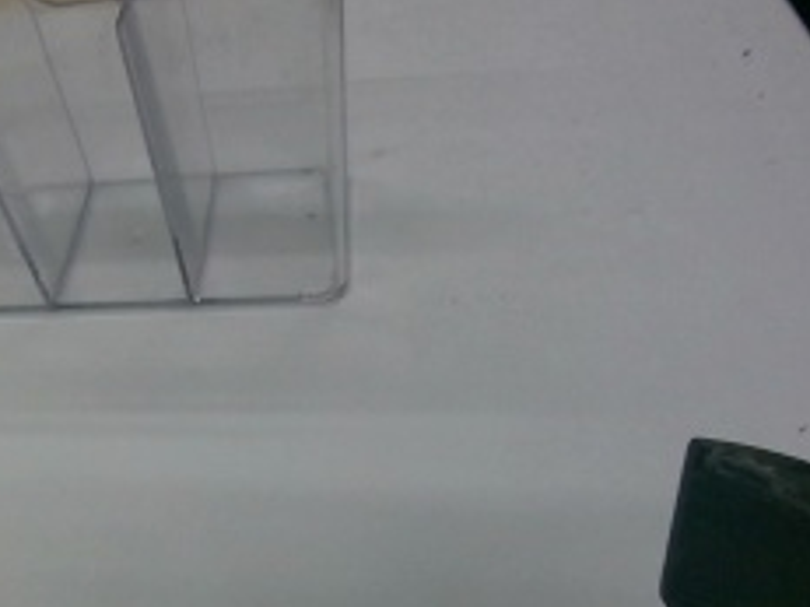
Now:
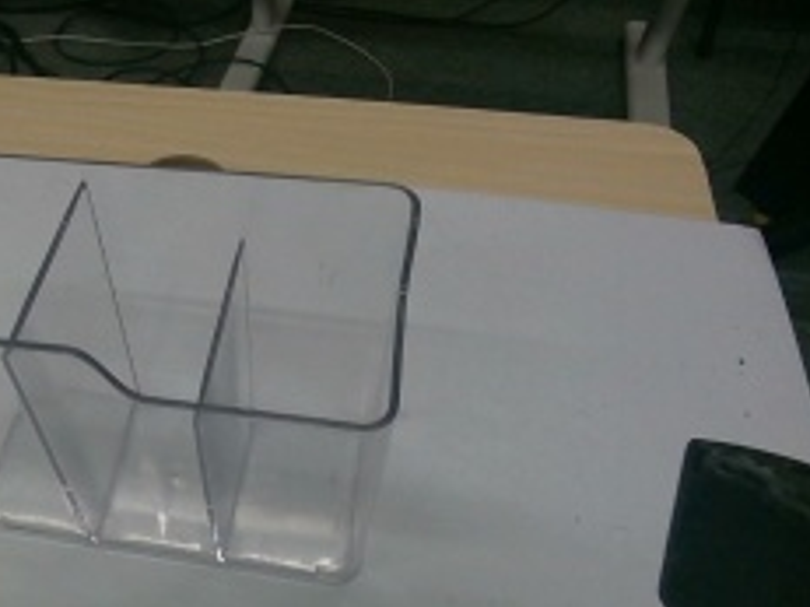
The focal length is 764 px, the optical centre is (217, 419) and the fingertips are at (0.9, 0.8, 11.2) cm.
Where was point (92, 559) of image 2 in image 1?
[58, 328]
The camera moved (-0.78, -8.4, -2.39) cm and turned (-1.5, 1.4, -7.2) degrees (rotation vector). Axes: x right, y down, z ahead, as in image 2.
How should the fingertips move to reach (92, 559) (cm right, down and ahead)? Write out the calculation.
Match in image 1: (58, 328)
Lens distortion: small
Without the rotation = (58, 328) rotated by (1.5, -1.4, 7.2) degrees = (52, 287)
Disparity in y = 287 − 559 = -272 px
Pixels from centre = 287 − 419 = -132 px
Depth = (focal length × move down − pixels from centre × move ahead) ÷ disparity = (764 × (-8.4) − (-132) × (-2.39)) ÷ (-272) = (-6417.6 − 315.48) ÷ (-272) = -6733.08 ÷ (-272) = 24.8 cm
Right of the camera = (x − centre x) × depth ÷ focal length = (92 − 217) × 24.8 ÷ 764 = -4.1 cm
Down from the camera = (y − centre y) × depth ÷ focal length = (559 − 419) × 24.8 ÷ 764 = 4.5 cm
From the fingertips = (right, down, depth) − fingertips = (-4.1, 4.5, 24.8) − (0.9, 0.8, 11.2) = (-5.0, 3.7, 13.6) cm
Would the fingertips close on that exact spot? no
